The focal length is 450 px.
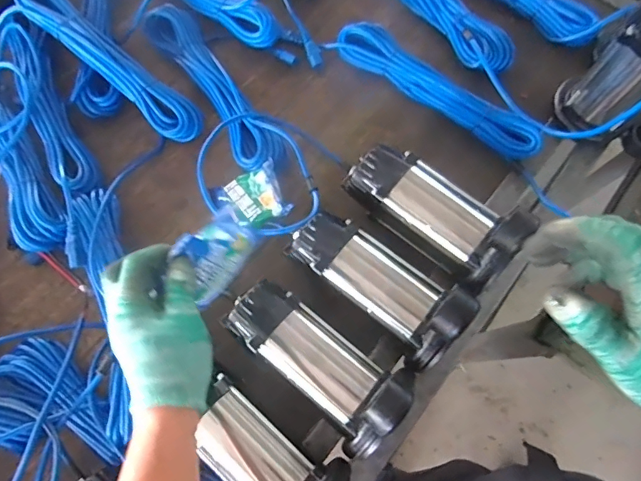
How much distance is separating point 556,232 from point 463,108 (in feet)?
1.521

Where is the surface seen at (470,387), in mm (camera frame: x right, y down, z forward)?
(436, 431, 1320)

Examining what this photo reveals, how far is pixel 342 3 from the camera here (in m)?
0.805

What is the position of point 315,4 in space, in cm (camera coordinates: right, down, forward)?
(-0.9, -41.5, 80.2)

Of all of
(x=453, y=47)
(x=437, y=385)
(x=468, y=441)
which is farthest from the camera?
(x=468, y=441)

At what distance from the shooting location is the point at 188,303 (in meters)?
0.369

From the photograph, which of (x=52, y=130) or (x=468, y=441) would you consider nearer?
(x=52, y=130)

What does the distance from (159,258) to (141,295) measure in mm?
37

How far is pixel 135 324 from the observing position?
344 millimetres

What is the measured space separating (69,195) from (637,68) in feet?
2.540

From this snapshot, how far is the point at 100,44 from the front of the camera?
2.233ft

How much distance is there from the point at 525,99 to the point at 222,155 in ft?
1.702

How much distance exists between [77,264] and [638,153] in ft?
2.725

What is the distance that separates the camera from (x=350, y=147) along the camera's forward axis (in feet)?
2.256

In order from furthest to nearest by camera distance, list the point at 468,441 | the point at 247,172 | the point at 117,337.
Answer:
the point at 468,441
the point at 247,172
the point at 117,337

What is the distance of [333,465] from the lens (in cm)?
54.2

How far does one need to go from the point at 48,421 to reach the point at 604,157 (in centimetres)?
86.4

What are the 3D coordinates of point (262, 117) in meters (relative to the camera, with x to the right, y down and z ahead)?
(-0.088, -0.186, 0.686)

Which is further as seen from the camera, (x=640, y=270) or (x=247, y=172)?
(x=247, y=172)

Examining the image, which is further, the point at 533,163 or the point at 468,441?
the point at 468,441

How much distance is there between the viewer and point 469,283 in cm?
61.5

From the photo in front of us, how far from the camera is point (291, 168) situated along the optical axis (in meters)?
0.675

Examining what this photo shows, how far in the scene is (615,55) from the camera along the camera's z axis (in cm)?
60.0
